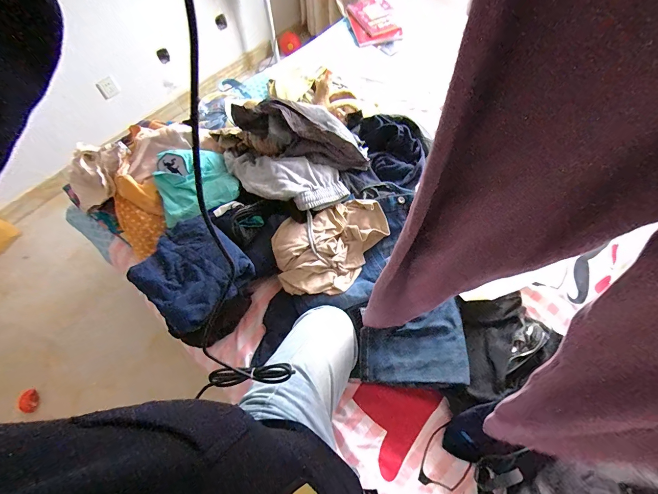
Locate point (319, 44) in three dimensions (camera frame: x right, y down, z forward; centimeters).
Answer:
(-4.0, -89.7, 143.6)

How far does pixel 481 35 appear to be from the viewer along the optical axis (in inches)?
7.10

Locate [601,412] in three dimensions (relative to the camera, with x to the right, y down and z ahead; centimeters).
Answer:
(27.7, 16.8, 32.8)

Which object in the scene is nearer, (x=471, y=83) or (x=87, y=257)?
(x=471, y=83)

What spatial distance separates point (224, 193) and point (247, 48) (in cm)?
193.0

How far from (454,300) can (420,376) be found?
0.635ft

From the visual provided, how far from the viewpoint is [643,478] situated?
53.6 cm

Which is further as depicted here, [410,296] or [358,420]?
[358,420]

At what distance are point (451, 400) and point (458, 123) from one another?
0.66 m

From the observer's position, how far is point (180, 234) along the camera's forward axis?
79.1cm

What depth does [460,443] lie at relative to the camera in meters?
0.67

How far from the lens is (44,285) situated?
59.94 inches

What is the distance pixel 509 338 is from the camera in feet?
2.42

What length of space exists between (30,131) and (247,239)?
122.4cm

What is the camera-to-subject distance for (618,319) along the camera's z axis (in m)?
0.25

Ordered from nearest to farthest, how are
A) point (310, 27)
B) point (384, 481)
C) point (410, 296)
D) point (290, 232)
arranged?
1. point (410, 296)
2. point (384, 481)
3. point (290, 232)
4. point (310, 27)

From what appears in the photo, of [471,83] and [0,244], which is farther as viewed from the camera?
[0,244]

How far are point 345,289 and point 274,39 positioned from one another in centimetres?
219.7

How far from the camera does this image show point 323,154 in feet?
2.91

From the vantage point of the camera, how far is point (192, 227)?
79.1 centimetres

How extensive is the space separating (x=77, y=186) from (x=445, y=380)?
1055 mm

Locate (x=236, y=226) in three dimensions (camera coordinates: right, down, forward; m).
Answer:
(-0.235, -0.053, 0.821)

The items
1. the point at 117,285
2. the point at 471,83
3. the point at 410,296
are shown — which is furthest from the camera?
the point at 117,285
